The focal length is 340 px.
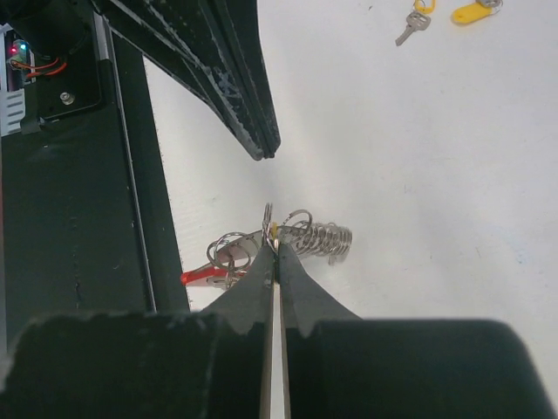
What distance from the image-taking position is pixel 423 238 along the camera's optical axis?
0.315 m

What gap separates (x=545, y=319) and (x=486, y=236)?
82 millimetres

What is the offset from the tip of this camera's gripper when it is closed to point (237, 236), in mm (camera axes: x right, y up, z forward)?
(-39, -4, 178)

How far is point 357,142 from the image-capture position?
34.6 centimetres

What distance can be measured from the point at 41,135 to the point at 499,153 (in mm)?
476

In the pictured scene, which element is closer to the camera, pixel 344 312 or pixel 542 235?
pixel 344 312

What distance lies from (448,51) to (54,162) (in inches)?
17.37

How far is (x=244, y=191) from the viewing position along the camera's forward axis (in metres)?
0.338

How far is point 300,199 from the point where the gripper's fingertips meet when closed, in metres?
0.187

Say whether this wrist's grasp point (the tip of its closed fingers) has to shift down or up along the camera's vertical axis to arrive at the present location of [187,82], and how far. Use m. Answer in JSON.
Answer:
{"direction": "up", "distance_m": 0.067}

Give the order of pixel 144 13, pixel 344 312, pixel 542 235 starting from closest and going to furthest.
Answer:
pixel 344 312
pixel 144 13
pixel 542 235

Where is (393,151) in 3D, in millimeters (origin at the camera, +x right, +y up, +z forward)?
(114, 63, 342)

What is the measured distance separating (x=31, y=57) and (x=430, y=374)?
509 mm

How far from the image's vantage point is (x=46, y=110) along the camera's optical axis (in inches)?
14.34

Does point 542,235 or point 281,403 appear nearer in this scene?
point 281,403

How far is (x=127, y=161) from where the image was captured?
0.355 meters

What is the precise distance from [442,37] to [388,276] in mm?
277

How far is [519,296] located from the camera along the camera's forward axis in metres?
0.296

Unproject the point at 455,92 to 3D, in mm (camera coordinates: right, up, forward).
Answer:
(186, 128, 357)

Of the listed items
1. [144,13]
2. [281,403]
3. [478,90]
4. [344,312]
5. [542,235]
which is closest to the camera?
[344,312]

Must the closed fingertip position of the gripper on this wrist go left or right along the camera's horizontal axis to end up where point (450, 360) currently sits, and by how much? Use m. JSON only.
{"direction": "right", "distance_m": 0.017}

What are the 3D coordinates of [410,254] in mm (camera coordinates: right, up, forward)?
(120, -37, 311)

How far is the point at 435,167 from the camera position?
0.335 meters

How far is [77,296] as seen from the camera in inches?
12.35

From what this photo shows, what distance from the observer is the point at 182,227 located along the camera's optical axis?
331 mm

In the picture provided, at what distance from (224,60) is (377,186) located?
10.22 inches

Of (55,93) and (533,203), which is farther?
(55,93)
